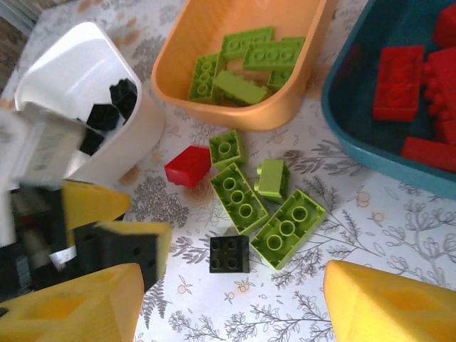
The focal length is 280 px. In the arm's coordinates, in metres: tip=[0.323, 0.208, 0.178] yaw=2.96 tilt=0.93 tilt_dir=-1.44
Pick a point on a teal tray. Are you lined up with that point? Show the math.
Teal tray: at (356, 100)
Spot straight below the gripper: (307, 287)
Error right in the picture ≈ 0.069 m
Error up in the picture ≈ 0.161 m
Picture right, in the arm's axes = (cos(yaw), sin(yaw)) = (cos(2.96), sin(2.96)) = (-0.984, 0.181)
Picture up, in the arm's axes = (-sin(yaw), cos(yaw)) = (-0.181, -0.984)
Move = error right * picture right + error up * picture up = 0.069 * (-0.984, 0.181) + 0.161 * (-0.181, -0.984) = (-0.097, -0.146) m
Target = tip + move = (0.323, 0.208) + (-0.097, -0.146) = (0.226, 0.062) m
Distance to move = sqrt((-0.097)^2 + (-0.146)^2) = 0.175 m
Lined up (within 0.02 m)? 0.175 >= 0.02, so no
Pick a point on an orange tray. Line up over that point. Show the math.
Orange tray: at (214, 32)
Spot straight below the gripper: (307, 287)
Error right in the picture ≈ -0.075 m
Error up in the picture ≈ 0.307 m
Picture right, in the arm's axes = (cos(yaw), sin(yaw)) = (cos(2.96), sin(2.96)) = (-0.984, 0.181)
Picture up, in the arm's axes = (-sin(yaw), cos(yaw)) = (-0.181, -0.984)
Move = error right * picture right + error up * picture up = -0.075 * (-0.984, 0.181) + 0.307 * (-0.181, -0.984) = (0.018, -0.316) m
Target = tip + move = (0.323, 0.208) + (0.018, -0.316) = (0.341, -0.108) m
Distance to move = sqrt(0.018^2 + (-0.316)^2) = 0.317 m
Lined up to begin with (within 0.02 m)? 0.317 >= 0.02, so no
